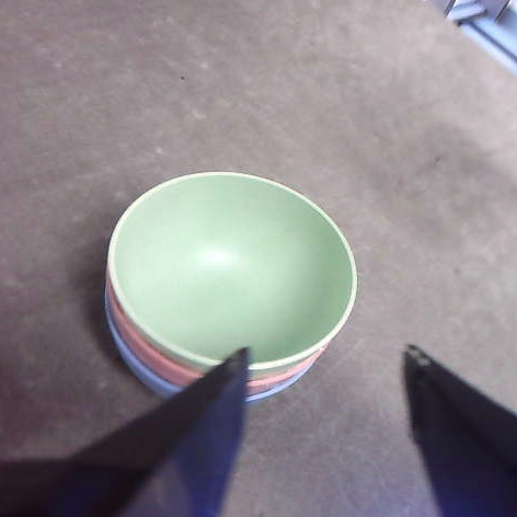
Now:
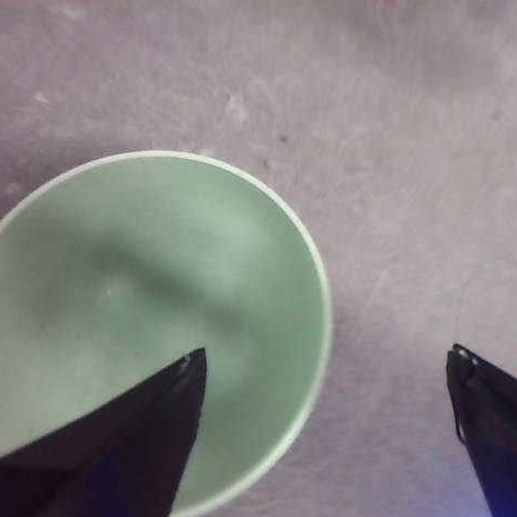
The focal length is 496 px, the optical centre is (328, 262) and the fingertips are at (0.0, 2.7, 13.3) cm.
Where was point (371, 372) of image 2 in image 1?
[336, 405]
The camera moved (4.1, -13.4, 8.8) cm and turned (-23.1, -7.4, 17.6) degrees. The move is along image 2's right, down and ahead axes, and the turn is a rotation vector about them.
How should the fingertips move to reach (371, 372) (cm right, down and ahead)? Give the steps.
In image 1: (336, 405)
Lens distortion: small
Without the rotation = (336, 405) rotated by (23.1, 7.4, -17.6) degrees = (411, 185)
Shift in y = 185 - 372 = -187 px
Pixels from centre = 185 - 262 = -77 px
Depth = (focal length * move down - pixels from centre * move ahead) / shift = (496 * (-13.4) - (-77) * 8.8) / (-187) = (-6646.4 - (-677.6)) / (-187) = -5968.8 / (-187) = 31.9 cm
Right of the camera = (x - centre x) * depth / focal length = (371 - 328) * 31.9 / 496 = 2.8 cm
Down from the camera = (y - centre y) * depth / focal length = (372 - 262) * 31.9 / 496 = 7.1 cm
From the fingertips = (right, down, depth) - fingertips = (2.8, 7.1, 31.9) - (0.0, 2.7, 13.3) = (2.8, 4.4, 18.6) cm
Is that point where the fingertips would close? no
